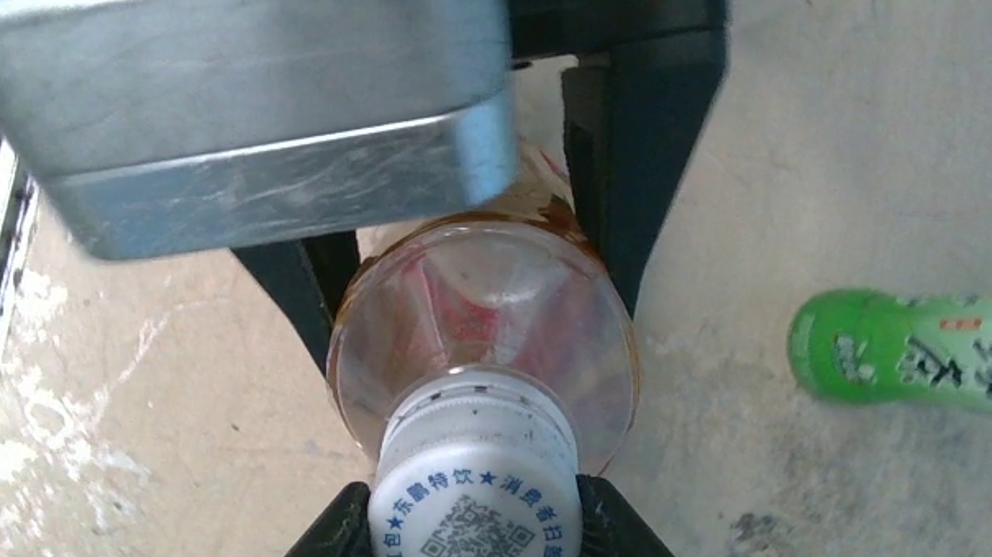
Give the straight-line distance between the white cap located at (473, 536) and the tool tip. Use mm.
12 millimeters away.

